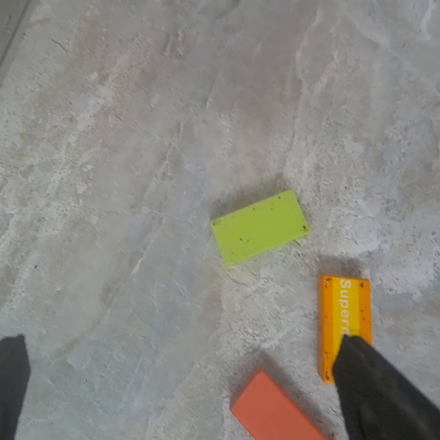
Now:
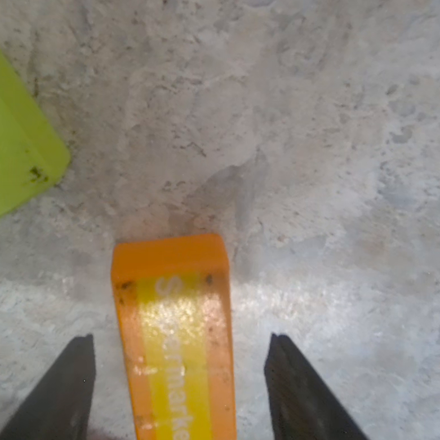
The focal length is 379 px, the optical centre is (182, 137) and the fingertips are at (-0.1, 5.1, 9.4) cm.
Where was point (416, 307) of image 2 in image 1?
out of view
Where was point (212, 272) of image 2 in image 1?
[363, 283]
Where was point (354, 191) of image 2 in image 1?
[423, 274]
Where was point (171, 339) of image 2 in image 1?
[344, 312]
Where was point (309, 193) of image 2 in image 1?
[402, 270]
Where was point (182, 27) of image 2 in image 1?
[351, 196]
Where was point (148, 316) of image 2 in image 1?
[335, 296]
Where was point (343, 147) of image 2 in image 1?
[415, 252]
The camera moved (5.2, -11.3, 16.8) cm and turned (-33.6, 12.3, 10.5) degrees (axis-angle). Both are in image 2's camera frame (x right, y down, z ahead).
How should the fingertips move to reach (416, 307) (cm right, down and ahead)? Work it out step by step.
In image 1: out of view, so can't triangulate
Depth by eye ≈ 11.6 cm
Right of the camera ≈ 7.2 cm
Down from the camera ≈ 4.9 cm
Offset = (right, down, depth) − fingertips = (7.2, 4.9, 11.6) − (-0.1, 5.1, 9.4) = (7.3, -0.2, 2.2) cm
Between the fingers? no
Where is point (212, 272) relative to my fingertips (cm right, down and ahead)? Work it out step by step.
In image 1: (363, 283)
Lens distortion: small
With the camera's turn undone = (363, 283) rotated by (33.6, -12.3, -10.5) degrees = (268, 26)
Parallax in y = 26 − 272 = -246 px
Pixels from centre = 26 − 137 = -111 px
Depth = (focal length × move down − pixels from centre × move ahead) ÷ parallax = (379 × (-11.3) − (-111) × 16.8) ÷ (-246) = (-4282.7 − (-1864.8)) ÷ (-246) = -2417.9 ÷ (-246) = 9.8 cm
Right of the camera ≈ 0.8 cm
Down from the camera ≈ 3.3 cm
Offset = (right, down, depth) − fingertips = (0.8, 3.3, 9.8) − (-0.1, 5.1, 9.4) = (0.9, -1.8, 0.4) cm
Between the fingers? maybe
